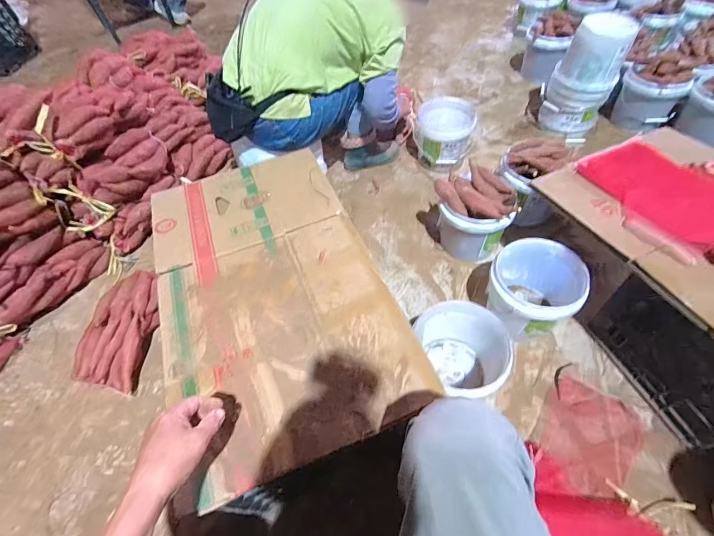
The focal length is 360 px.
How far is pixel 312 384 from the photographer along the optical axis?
61.0 cm

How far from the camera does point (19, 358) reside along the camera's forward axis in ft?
3.504

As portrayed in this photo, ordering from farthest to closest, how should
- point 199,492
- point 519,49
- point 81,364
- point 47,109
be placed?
point 519,49, point 47,109, point 81,364, point 199,492

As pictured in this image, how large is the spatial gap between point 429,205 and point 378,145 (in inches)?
14.61

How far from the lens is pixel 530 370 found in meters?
0.909

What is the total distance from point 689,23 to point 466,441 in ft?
7.475

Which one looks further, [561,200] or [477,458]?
[561,200]

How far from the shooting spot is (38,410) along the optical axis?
96.2cm

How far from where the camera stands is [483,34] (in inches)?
81.81

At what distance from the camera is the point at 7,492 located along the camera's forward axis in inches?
33.52

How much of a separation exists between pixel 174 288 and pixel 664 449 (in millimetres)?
1116

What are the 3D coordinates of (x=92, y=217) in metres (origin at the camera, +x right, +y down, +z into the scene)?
(-0.899, -0.172, 1.218)

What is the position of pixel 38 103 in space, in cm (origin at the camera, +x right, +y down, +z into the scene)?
(-95.3, -49.3, 107.2)

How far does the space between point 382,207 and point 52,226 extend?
42.19 inches

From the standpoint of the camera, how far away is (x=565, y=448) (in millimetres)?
803

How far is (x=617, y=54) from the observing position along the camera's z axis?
1.240m

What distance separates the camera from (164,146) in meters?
1.341

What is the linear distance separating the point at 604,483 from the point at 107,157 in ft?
5.340

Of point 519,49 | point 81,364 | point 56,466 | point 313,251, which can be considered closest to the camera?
point 313,251

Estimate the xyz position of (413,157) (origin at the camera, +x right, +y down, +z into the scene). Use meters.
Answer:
(0.228, -0.450, 1.458)

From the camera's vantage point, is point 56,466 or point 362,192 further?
point 362,192

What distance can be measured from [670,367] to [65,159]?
1717 millimetres
